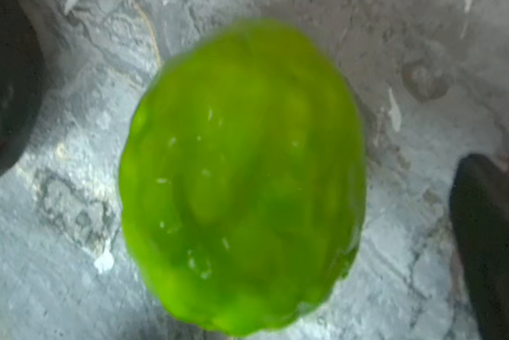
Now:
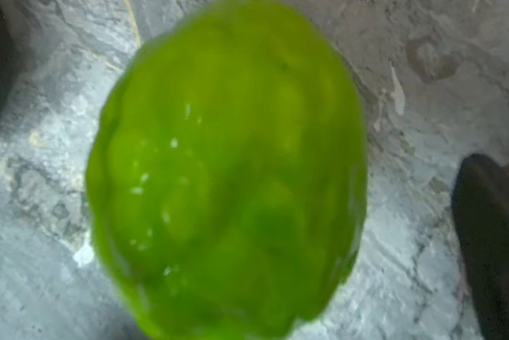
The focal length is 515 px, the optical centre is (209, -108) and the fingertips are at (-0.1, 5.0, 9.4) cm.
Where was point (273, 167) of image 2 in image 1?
[283, 162]
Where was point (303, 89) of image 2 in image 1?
[309, 98]
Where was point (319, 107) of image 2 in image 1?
[323, 114]
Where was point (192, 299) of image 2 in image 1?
[212, 278]
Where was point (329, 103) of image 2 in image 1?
[332, 111]
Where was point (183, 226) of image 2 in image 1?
[206, 210]
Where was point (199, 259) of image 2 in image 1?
[219, 241]
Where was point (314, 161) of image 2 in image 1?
[318, 159]
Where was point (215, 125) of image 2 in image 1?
[233, 126]
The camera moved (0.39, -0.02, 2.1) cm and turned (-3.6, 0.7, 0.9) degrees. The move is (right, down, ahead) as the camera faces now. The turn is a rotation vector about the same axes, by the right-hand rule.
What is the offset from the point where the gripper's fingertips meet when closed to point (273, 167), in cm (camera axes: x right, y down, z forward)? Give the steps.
In image 1: (283, 162)
Lens distortion: small
Without the rotation = (283, 162) rotated by (3.6, -0.7, -0.9) degrees = (278, 121)
Disparity in y = 121 - 167 = -46 px
Pixels from centre = 121 - (-108) = 229 px
Depth = (focal length * move down - pixels from centre * move ahead) / disparity = (515 * (-0.02) - 229 * 2.1) / (-46) = (-10.3 - 480.9) / (-46) = -491.2 / (-46) = 10.7 cm
Right of the camera: about 1.3 cm
Down from the camera: about 5.4 cm
Offset = (right, down, depth) - fingertips = (1.3, 5.4, 10.7) - (-0.1, 5.0, 9.4) = (1.4, 0.4, 1.3) cm
Would closing now pinch that exact spot? maybe
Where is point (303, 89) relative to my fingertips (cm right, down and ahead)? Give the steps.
In image 1: (309, 98)
Lens distortion: small
Without the rotation = (309, 98) rotated by (3.6, -0.7, -0.9) degrees = (303, 59)
Disparity in y = 59 - 89 = -30 px
Pixels from centre = 59 - (-108) = 167 px
Depth = (focal length * move down - pixels from centre * move ahead) / disparity = (515 * (-0.02) - 167 * 2.1) / (-30) = (-10.3 - 350.7) / (-30) = -361 / (-30) = 12.0 cm
Right of the camera: about 2.2 cm
Down from the camera: about 4.3 cm
Offset = (right, down, depth) - fingertips = (2.2, 4.3, 12.0) - (-0.1, 5.0, 9.4) = (2.3, -0.7, 2.6) cm
Would closing now pinch that exact spot? no
